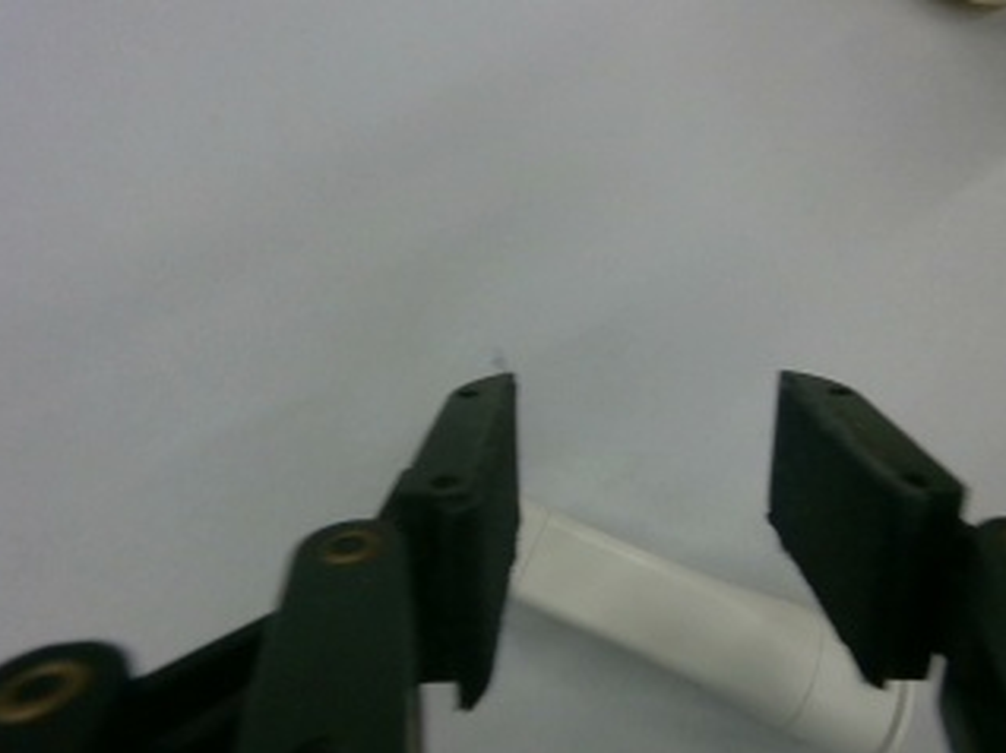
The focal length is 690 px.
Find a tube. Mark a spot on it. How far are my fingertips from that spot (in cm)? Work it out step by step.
Where the fingertips would meet: pixel (649, 425), depth ~ 11.4 cm
Tube: pixel (681, 609), depth ~ 13.6 cm
Forward = object depth - fingertip depth = 13.6 - 11.4 = 2.2 cm
Right of the fingertips ~ 0.8 cm
Down from the fingertips ~ 3.8 cm
Straight-line distance = sqrt(forward**2 + right**2 + down**2) = sqrt(2.2**2 + 0.8**2 + 3.8**2) = 4.5 cm
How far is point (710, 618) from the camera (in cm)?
13.6
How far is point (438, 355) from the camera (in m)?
0.169
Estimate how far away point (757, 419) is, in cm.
16.7
